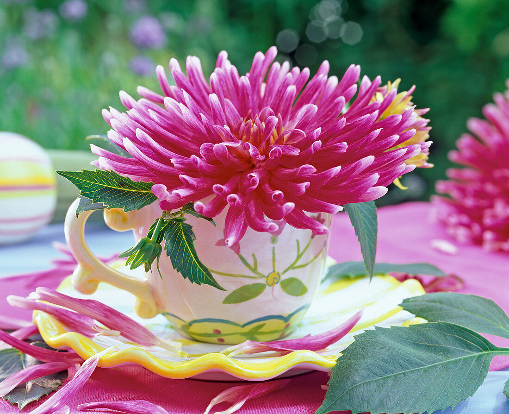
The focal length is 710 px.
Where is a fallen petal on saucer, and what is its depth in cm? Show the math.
Pixel: (106, 317)
Edge pixels: (36, 289), (179, 349)
Size in the image = √((179 - 36)² + (349 - 289)²) = 155 px
Physical size ≈ 6.8 cm
Distance from the camera = focal length · physical size / size in the image = 710 · 6.8 / 155 = 31.1 cm
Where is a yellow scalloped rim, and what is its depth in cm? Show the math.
Pixel: (223, 361)
Edge pixels: (52, 346), (421, 322)
Size in the image = √((421 - 52)² + (346 - 322)²) = 370 px
Physical size ≈ 14.8 cm
Distance from the camera = focal length · physical size / size in the image = 710 · 14.8 / 370 = 28.4 cm
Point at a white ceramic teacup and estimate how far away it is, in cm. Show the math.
Pixel: (242, 275)
Edge pixels: (75, 256), (315, 289)
Size in the image = √((315 - 75)² + (289 - 256)²) = 242 px
Physical size ≈ 10.8 cm
Distance from the camera = focal length · physical size / size in the image = 710 · 10.8 / 242 = 31.7 cm
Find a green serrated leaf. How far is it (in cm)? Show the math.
Pixel: (380, 270)
Edge pixels: (327, 271), (446, 274)
Size in the image = √((446 - 327)² + (274 - 271)²) = 119 px
Physical size ≈ 6.7 cm
Distance from the camera = focal length · physical size / size in the image = 710 · 6.7 / 119 = 40.0 cm
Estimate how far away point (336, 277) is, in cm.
40.9
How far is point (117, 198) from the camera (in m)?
0.29
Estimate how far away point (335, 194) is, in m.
0.29
